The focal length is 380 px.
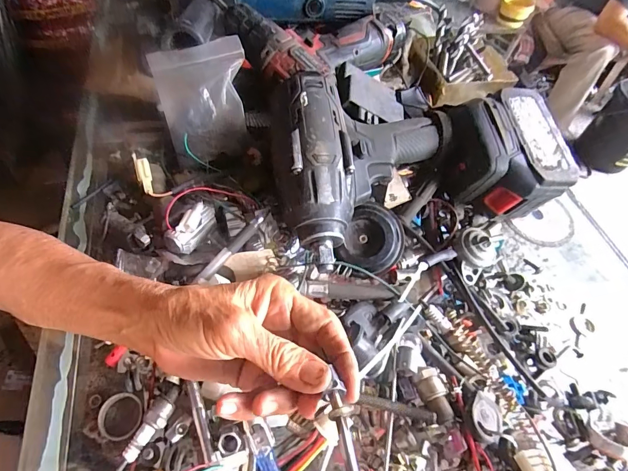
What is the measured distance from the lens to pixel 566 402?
321 millimetres

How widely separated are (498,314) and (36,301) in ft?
1.208

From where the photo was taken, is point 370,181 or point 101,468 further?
point 370,181

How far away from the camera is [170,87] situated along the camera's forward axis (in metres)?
0.381

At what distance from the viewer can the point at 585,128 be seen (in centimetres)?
233.7

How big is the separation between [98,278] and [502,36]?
215.0cm

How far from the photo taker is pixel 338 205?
0.305 meters

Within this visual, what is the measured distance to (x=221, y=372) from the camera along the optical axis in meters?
0.239

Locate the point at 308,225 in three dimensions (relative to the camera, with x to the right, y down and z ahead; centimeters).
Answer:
(-0.6, -0.8, 30.5)

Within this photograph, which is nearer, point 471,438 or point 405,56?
point 471,438

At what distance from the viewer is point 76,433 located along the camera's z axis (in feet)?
0.820

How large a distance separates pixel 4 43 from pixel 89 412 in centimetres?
149.5

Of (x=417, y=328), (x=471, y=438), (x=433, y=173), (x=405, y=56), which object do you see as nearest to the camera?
(x=471, y=438)

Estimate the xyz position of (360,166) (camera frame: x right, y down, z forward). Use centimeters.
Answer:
(3.9, -6.1, 34.4)

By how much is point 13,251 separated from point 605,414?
0.467 metres

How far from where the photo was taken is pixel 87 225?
352 millimetres

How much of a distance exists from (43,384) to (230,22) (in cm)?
39.6

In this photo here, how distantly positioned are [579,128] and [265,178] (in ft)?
8.389

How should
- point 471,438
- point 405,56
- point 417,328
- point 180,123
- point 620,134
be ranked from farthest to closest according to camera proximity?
1. point 620,134
2. point 405,56
3. point 180,123
4. point 417,328
5. point 471,438

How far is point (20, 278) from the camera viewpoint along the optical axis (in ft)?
0.852

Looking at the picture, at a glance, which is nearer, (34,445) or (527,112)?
(34,445)

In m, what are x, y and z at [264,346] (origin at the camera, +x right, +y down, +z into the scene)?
(-0.028, 0.060, 0.205)

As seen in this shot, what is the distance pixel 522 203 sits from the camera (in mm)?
379
